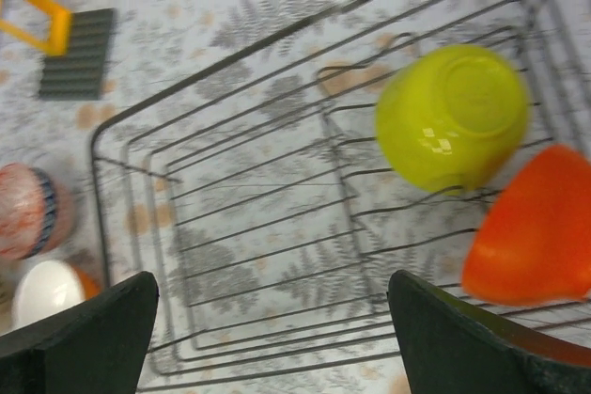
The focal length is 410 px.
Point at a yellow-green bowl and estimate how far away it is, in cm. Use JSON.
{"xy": [451, 118], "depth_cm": 26.8}
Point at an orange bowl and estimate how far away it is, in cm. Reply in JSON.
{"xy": [544, 230], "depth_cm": 22.5}
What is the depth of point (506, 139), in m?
0.271
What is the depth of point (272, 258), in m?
0.425
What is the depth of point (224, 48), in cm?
47.7
